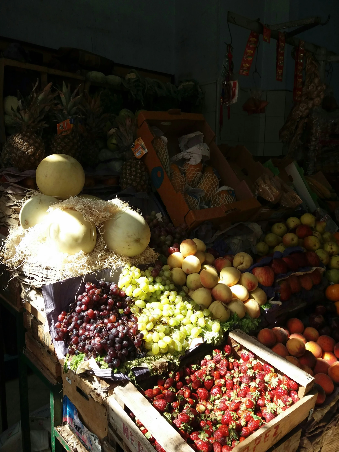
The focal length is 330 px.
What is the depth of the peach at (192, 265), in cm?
232.4
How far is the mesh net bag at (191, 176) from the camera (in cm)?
323.6
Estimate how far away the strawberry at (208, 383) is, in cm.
176.6
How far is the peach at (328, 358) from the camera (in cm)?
216.8
